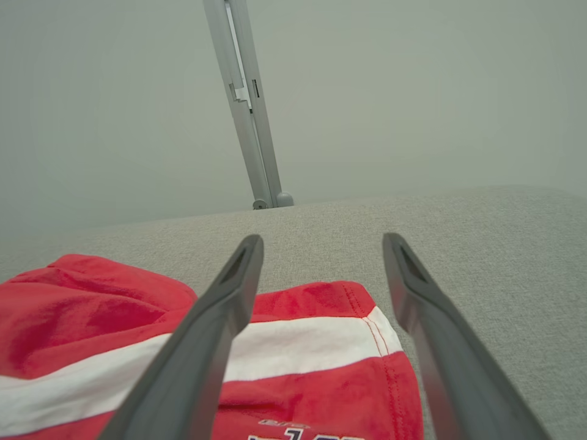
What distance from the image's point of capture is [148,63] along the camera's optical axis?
603 mm

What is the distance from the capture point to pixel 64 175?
0.75m

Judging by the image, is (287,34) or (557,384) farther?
(287,34)

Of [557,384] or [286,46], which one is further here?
[286,46]

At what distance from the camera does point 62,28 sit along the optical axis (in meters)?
0.58

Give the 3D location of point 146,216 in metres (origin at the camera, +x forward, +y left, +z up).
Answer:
(0.793, 0.376, 0.008)

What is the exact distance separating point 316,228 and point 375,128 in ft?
1.26

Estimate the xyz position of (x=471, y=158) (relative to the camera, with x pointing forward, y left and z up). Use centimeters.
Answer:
(66.3, -40.8, 14.0)

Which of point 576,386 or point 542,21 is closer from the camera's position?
point 576,386

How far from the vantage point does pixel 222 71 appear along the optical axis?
60.4 cm

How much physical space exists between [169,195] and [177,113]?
206 millimetres

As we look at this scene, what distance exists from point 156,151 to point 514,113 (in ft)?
2.59

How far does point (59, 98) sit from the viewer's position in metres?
0.65

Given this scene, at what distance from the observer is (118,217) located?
0.80m

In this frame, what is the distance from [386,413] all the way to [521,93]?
69.4 cm

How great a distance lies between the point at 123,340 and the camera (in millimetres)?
179

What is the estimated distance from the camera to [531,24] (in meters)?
0.52

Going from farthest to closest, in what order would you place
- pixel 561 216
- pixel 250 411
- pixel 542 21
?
pixel 542 21 → pixel 561 216 → pixel 250 411

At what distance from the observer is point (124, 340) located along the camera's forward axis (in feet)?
0.59

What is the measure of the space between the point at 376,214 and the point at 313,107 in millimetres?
357

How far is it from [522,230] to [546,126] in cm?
48.3

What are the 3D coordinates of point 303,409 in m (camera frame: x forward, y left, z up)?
(0.171, -0.006, -0.108)

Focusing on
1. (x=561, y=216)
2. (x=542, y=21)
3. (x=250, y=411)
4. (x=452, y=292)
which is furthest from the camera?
(x=542, y=21)
